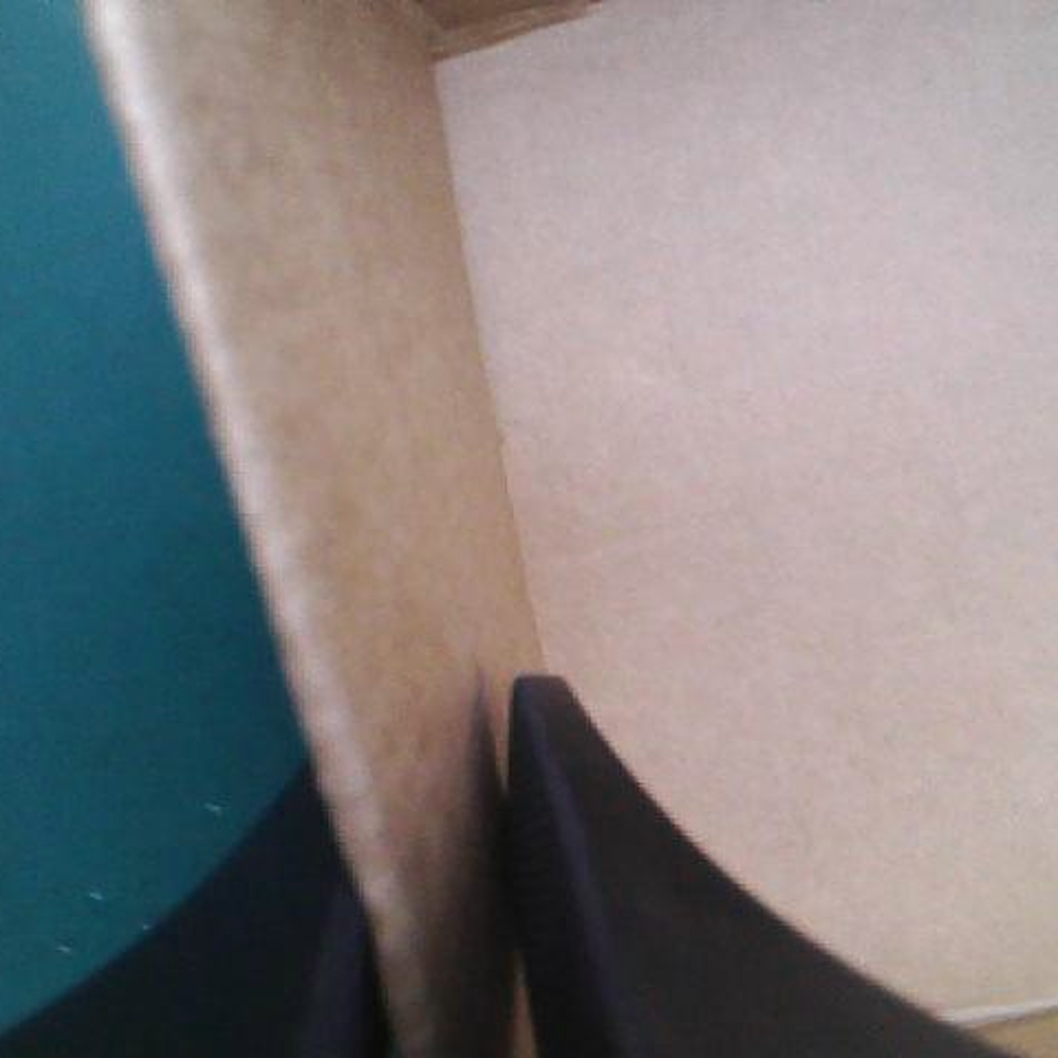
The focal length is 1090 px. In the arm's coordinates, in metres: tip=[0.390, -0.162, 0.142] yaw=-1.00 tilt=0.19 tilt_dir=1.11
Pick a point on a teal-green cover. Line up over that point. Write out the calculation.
Teal-green cover: pixel (23, 706)
Spot straight below the gripper: (497, 578)
Gap right in the image ≈ -0.089 m
Gap up in the image ≈ -0.026 m
Image right, in the arm's axes = (cos(yaw), sin(yaw)) = (cos(-1.00), sin(-1.00)) = (0.540, -0.841)
Image up, in the arm's axes = (-sin(yaw), cos(yaw)) = (0.841, 0.540)
Move = gap right × image right + gap up × image up = -0.089 × (0.540, -0.841) + (-0.026) × (0.841, 0.540) = (-0.070, 0.061) m
New position = tip + move = (0.390, -0.162) + (-0.070, 0.061) = (0.320, -0.101) m
Length of the move = √((-0.070)² + 0.061²) = 0.093 m
Already lined up (within 0.02 m)? 0.093 ≥ 0.02, so no
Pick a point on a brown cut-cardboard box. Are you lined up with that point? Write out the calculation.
Brown cut-cardboard box: pixel (688, 358)
Spot straight below the gripper: (497, 578)
Gap right in the image ≈ 0.031 m
Gap up in the image ≈ 0.037 m
Image right, in the arm's axes = (cos(yaw), sin(yaw)) = (cos(-1.00), sin(-1.00)) = (0.540, -0.841)
Image up, in the arm's axes = (-sin(yaw), cos(yaw)) = (0.841, 0.540)
Move = gap right × image right + gap up × image up = 0.031 × (0.540, -0.841) + 0.037 × (0.841, 0.540) = (0.048, -0.006) m
New position = tip + move = (0.390, -0.162) + (0.048, -0.006) = (0.438, -0.168) m
Length of the move = √(0.048² + (-0.006)²) = 0.048 m
Lined up (within 0.02 m)? 0.048 ≥ 0.02, so no
